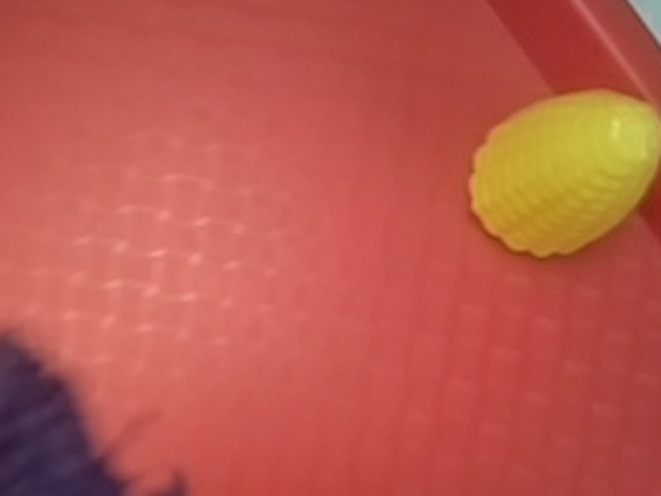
1. Estimate the distance from the camera to point 274,38. Report lengths in centimetres. Use a full sentence.
Judging by eye, point 274,38 is 19.3 centimetres from the camera.
2. What's the range from the camera to point 214,402, in centimetres? Use a full sentence.
In this image, the depth of point 214,402 is roughly 17.7 centimetres.
3. What's the camera's distance to point 562,181, in centimetres? Use a full sentence.
The range from the camera to point 562,181 is 15.9 centimetres.
4. Guess how far point 491,454 is from the lens. Report lengths in centimetres. Use a full sentence.
Measured from the camera, point 491,454 is 18.1 centimetres away.
